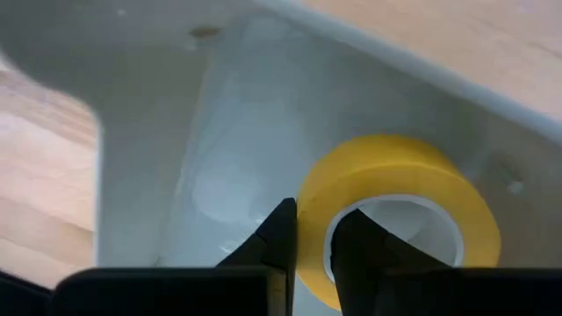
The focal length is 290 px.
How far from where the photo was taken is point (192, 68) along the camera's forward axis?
0.412 ft

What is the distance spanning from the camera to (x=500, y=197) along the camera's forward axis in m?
0.129

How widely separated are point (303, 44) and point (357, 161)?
5.4 cm

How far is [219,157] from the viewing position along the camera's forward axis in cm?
14.5

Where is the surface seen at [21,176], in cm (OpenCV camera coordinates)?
(-16.9, 1.1, 18.3)

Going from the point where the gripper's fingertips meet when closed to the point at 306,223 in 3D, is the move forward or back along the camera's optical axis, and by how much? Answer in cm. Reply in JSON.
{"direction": "back", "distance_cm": 2.1}

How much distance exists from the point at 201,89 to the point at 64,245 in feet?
0.588

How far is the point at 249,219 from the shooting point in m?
0.161

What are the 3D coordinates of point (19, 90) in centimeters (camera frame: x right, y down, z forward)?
(-13.8, -3.7, 14.9)

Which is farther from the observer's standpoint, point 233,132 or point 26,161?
point 26,161

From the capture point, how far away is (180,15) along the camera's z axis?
115mm

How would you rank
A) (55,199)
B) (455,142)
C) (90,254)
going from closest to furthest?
(455,142), (55,199), (90,254)

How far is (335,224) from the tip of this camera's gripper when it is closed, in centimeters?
2.3

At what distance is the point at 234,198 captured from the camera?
0.512 ft

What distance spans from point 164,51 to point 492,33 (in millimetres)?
128

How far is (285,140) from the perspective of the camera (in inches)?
5.27

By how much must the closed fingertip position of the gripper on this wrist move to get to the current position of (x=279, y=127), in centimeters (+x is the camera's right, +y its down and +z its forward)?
(-1.2, -3.4, 2.2)

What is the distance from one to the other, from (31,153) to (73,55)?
0.079 m

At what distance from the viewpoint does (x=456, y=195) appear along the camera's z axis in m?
0.085

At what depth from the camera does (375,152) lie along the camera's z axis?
92mm

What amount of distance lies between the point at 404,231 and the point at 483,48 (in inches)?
3.13

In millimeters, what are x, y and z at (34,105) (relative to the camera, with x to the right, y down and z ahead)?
(-133, -29, 152)

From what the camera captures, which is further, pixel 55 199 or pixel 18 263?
pixel 18 263

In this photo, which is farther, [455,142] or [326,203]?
[455,142]

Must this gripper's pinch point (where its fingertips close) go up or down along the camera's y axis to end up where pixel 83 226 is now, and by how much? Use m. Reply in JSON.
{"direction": "down", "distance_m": 0.027}

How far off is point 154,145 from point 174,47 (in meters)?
0.054

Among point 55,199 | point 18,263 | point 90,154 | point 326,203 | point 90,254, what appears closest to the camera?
point 326,203
